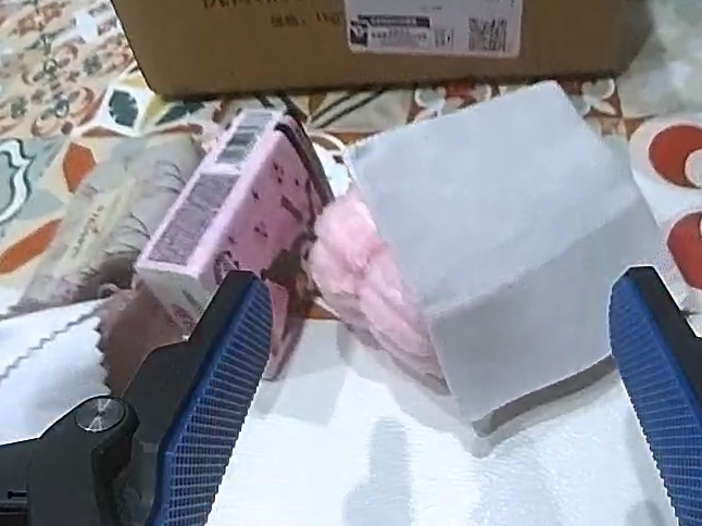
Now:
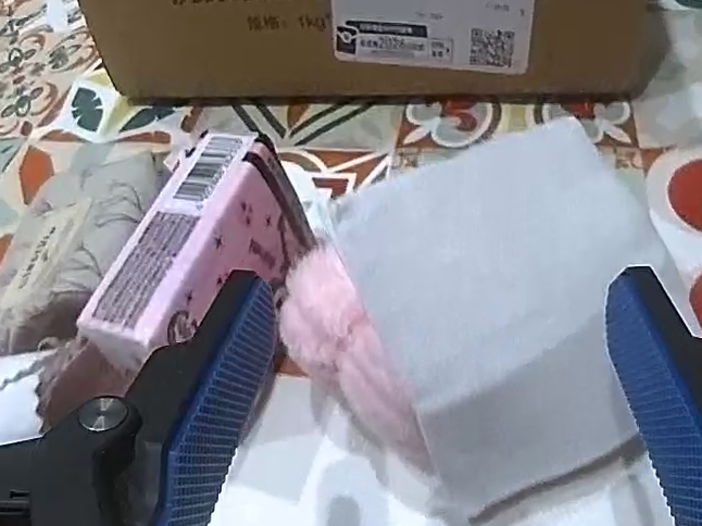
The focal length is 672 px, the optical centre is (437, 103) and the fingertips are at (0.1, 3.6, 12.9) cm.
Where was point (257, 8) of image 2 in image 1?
[279, 8]
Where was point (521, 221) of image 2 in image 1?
[508, 163]
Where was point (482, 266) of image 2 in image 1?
[480, 198]
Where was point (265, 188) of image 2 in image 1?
[294, 154]
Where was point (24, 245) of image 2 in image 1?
[73, 224]
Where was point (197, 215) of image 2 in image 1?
[236, 174]
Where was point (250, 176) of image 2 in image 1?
[281, 142]
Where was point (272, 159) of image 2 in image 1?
[299, 129]
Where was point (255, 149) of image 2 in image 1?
[284, 120]
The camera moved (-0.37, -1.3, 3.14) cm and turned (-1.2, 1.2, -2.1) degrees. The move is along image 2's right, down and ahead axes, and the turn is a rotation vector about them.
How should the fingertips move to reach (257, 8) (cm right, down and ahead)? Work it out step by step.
Match in image 1: (279, 8)
Lens distortion: small
Without the rotation = (279, 8) rotated by (1.2, -1.2, 2.1) degrees = (267, -13)
Disparity in y = -13 − 8 = -21 px
Pixels from centre = -13 − 103 = -116 px
Depth = (focal length × move down − pixels from centre × move ahead) / disparity = (672 × (-1.3) − (-116) × 3.14) / (-21) = (-873.6 − (-364.24)) / (-21) = -509.36 / (-21) = 24.3 cm
Right of the camera ≈ -6.8 cm
Down from the camera ≈ -3.6 cm
Offset = (right, down, depth) − fingertips = (-6.8, -3.6, 24.3) − (0.1, 3.6, 12.9) = (-6.9, -7.2, 11.4) cm
Is that point where the fingertips would close? no
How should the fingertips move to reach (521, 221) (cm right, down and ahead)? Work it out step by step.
Match in image 1: (508, 163)
Lens distortion: small
Without the rotation = (508, 163) rotated by (1.2, -1.2, 2.1) degrees = (492, 151)
Disparity in y = 151 − 221 = -70 px
Pixels from centre = 151 − 103 = 48 px
Depth = (focal length × move down − pixels from centre × move ahead) / disparity = (672 × (-1.3) − 48 × 3.14) / (-70) = (-873.6 − 150.72) / (-70) = -1024.32 / (-70) = 14.6 cm
Right of the camera = (x − centre x) × depth / focal length = (521 − 437) × 14.6 / 672 = 1.8 cm
Down from the camera = (y − centre y) × depth / focal length = (221 − 103) × 14.6 / 672 = 2.6 cm
Offset = (right, down, depth) − fingertips = (1.8, 2.6, 14.6) − (0.1, 3.6, 12.9) = (1.7, -1.0, 1.7) cm
Is that point where the fingertips would close? no
